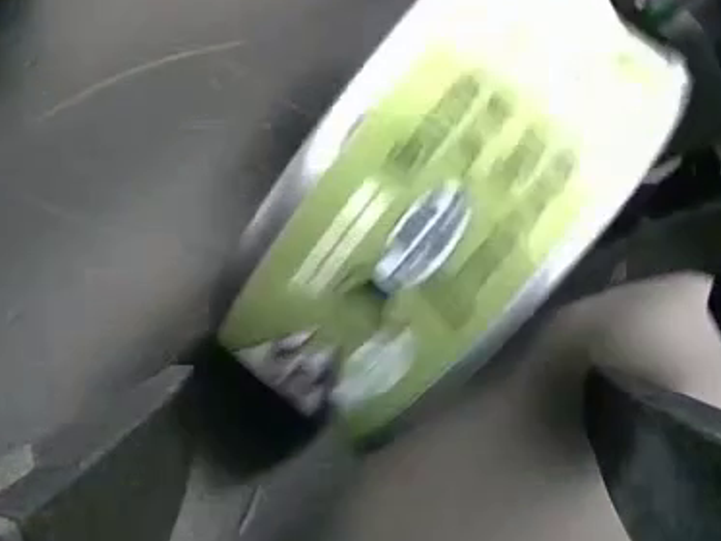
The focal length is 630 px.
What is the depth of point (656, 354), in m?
0.214
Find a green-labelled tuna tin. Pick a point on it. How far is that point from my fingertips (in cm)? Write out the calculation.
Where the fingertips would meet: pixel (396, 391), depth ~ 11.0 cm
Green-labelled tuna tin: pixel (468, 169), depth ~ 9.4 cm
Ahead = object depth - fingertip depth = 9.4 - 11.0 = -1.6 cm
Right of the fingertips ~ 0.9 cm
Down from the fingertips ~ -3.6 cm
Distance = sqrt(ahead**2 + right**2 + down**2) = sqrt((-1.6)**2 + 0.9**2 + (-3.6)**2) = 4.0 cm
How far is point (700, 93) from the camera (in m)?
0.132
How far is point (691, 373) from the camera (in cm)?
22.0
